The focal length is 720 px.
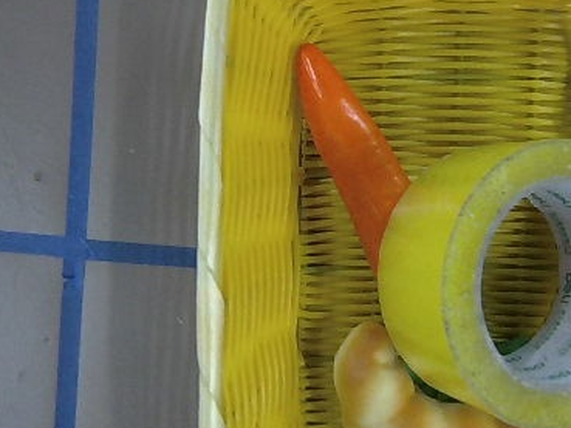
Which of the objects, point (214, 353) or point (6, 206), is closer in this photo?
point (214, 353)

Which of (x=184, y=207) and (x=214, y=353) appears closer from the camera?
(x=214, y=353)

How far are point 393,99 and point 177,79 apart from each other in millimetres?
100

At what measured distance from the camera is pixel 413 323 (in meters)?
0.269

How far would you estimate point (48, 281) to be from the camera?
13.91 inches

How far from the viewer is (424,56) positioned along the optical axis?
0.323m

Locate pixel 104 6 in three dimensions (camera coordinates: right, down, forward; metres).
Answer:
(-0.082, -0.095, 0.332)

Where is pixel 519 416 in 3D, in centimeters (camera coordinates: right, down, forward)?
(8.5, 7.4, 25.8)

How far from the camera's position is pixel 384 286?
0.288 metres

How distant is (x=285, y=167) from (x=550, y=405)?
0.480 ft

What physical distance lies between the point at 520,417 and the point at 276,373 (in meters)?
0.110

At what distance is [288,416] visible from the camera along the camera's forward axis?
1.098ft

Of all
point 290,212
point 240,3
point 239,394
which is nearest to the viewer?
point 240,3

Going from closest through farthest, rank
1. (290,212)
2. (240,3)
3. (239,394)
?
(240,3)
(239,394)
(290,212)

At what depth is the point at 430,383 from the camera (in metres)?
0.282

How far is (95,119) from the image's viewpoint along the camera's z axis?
34.0cm

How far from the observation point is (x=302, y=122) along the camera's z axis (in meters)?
0.329

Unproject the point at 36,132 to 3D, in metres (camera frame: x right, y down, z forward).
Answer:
(-0.115, -0.038, 0.343)

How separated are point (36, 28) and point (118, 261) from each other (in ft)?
0.374

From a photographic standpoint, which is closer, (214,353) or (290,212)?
(214,353)

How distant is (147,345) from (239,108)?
13.4 cm

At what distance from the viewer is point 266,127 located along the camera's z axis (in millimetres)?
308

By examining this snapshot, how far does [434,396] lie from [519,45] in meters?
0.162
